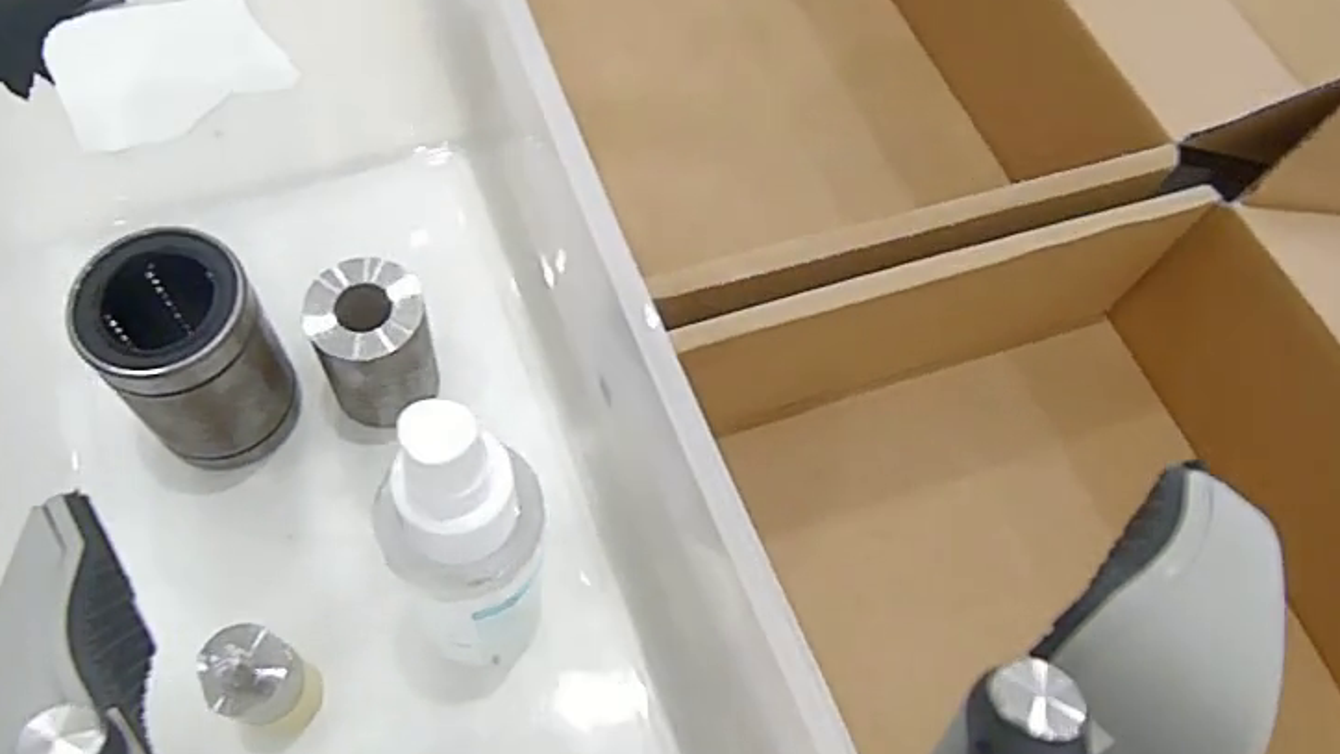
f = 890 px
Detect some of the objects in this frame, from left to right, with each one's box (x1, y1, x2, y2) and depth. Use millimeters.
silver metal cylinder: [68, 228, 300, 469]; 286 mm
silver metal cylinder: [302, 256, 440, 428]; 289 mm
clear spray bottle: [374, 398, 546, 667]; 191 mm
small metal knob: [986, 658, 1086, 743]; 82 mm

